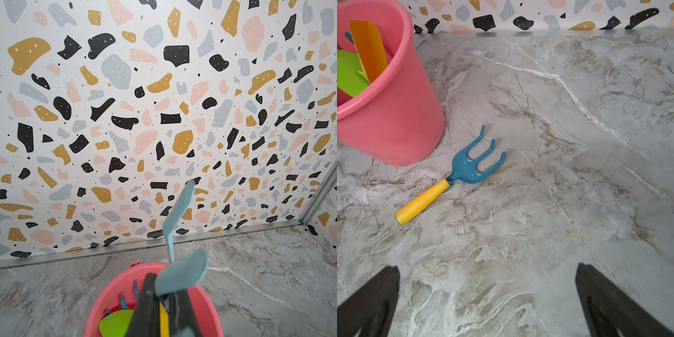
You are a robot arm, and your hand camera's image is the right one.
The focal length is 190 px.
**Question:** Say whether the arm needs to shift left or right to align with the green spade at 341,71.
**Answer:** Left, I think.

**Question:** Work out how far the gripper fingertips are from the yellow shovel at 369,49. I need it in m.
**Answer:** It measures 0.325 m.

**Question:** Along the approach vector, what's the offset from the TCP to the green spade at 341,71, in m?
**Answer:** Around 0.264 m forward.

